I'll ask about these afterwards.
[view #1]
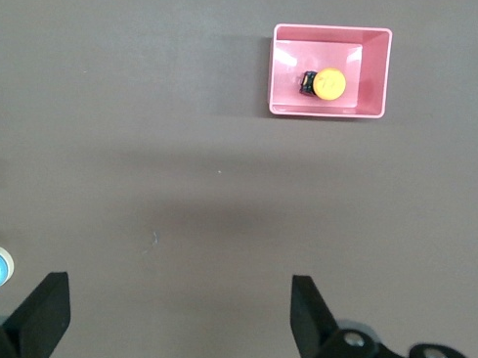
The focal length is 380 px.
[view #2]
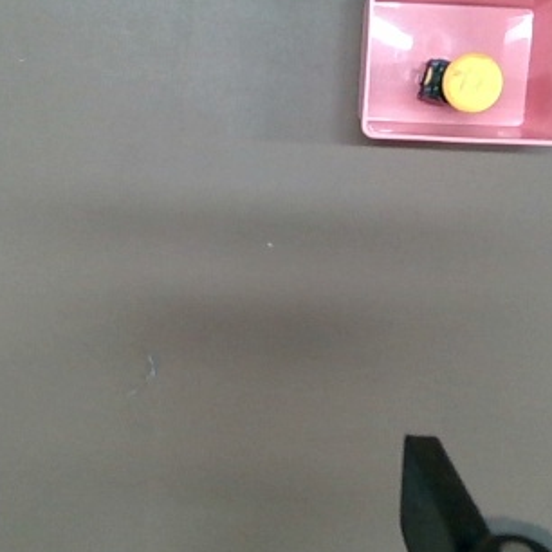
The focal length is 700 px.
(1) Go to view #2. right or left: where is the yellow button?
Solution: right
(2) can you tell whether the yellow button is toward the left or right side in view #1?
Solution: right
